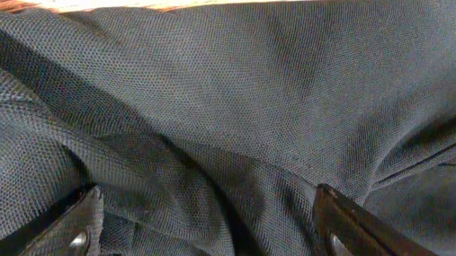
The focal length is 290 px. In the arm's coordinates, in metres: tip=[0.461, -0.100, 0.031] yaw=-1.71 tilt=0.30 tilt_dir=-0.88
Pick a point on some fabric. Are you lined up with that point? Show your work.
Fabric: pixel (207, 108)
Where the gripper would land: (194, 159)
Error right in the picture ≈ 0.005 m
Error up in the picture ≈ 0.022 m
Picture right, in the arm's axes = (cos(yaw), sin(yaw)) = (cos(-1.71), sin(-1.71)) = (-0.139, -0.990)
Picture up, in the arm's axes = (-sin(yaw), cos(yaw)) = (0.990, -0.139)
Move = error right × picture right + error up × picture up = 0.005 × (-0.139, -0.990) + 0.022 × (0.990, -0.139) = (0.021, -0.008) m
Target = tip + move = (0.461, -0.100) + (0.021, -0.008) = (0.482, -0.108) m
Length of the move = √(0.021² + (-0.008)²) = 0.022 m
Lined up (within 0.02 m)? 0.022 ≥ 0.02, so no
